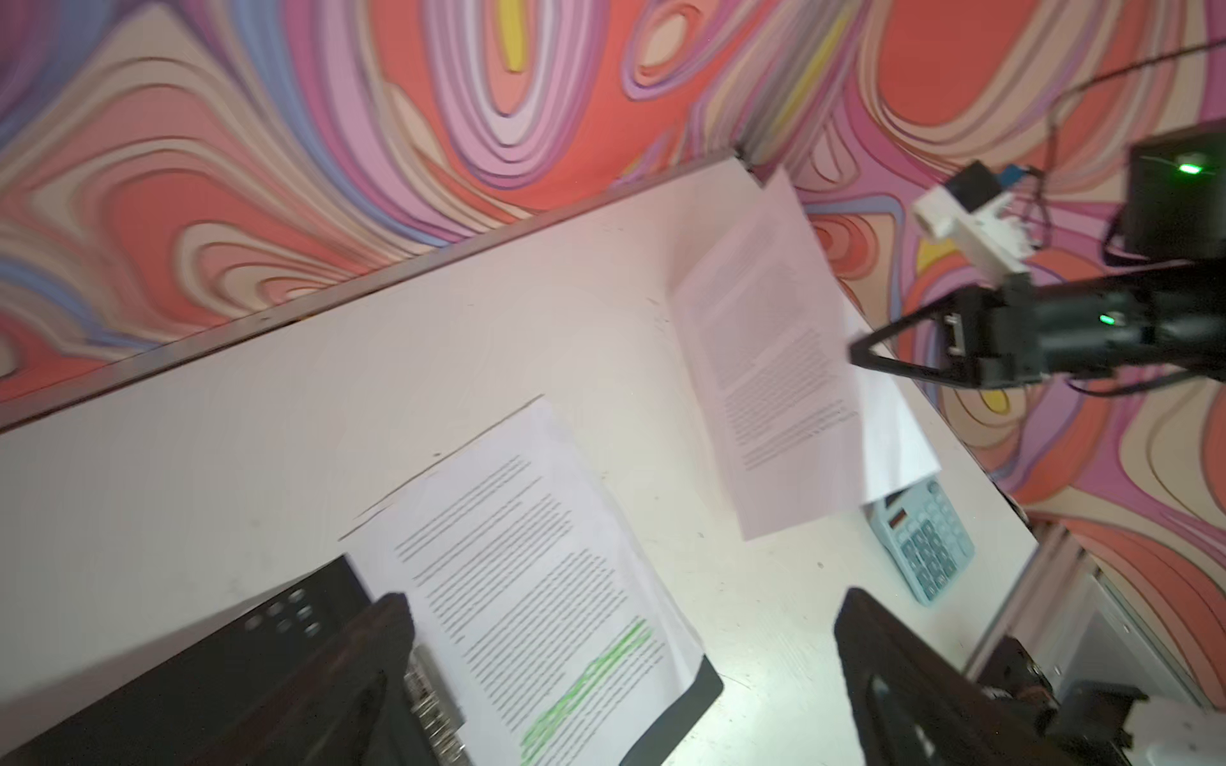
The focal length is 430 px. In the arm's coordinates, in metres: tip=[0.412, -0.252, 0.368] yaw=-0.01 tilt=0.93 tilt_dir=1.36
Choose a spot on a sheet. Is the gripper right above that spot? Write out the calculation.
Sheet: at (559, 639)
Where the gripper would land: (513, 602)
Error right in the picture ≈ 0.046 m
Error up in the picture ≈ -0.031 m
Picture right, in the arm's axes = (cos(yaw), sin(yaw)) = (cos(-0.01), sin(-0.01)) = (1.000, -0.010)
Picture up, in the arm's axes = (-sin(yaw), cos(yaw)) = (0.010, 1.000)
Move = error right * picture right + error up * picture up = 0.046 * (1.000, -0.010) + (-0.031) * (0.010, 1.000) = (0.046, -0.031) m
Goal = tip + move = (0.412, -0.252) + (0.046, -0.031) = (0.458, -0.283) m
Distance to move = sqrt(0.046^2 + (-0.031)^2) = 0.055 m
Lined up (within 0.02 m)? 0.055 >= 0.02, so no
